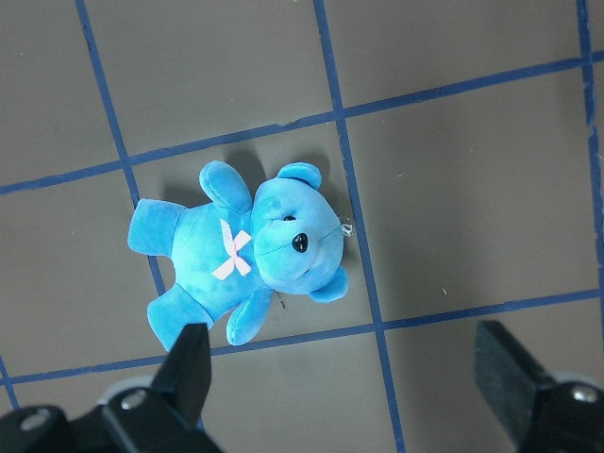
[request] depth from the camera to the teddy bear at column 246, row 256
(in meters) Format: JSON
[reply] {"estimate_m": 0.418}
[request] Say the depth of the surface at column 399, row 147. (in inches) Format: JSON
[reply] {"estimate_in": 17.5}
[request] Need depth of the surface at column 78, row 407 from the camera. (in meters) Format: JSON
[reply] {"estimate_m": 0.527}
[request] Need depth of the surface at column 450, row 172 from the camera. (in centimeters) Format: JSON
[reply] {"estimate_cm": 44.3}
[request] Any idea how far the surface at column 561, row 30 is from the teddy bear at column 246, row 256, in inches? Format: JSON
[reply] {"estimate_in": 14.6}
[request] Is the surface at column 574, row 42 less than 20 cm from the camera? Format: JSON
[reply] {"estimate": false}
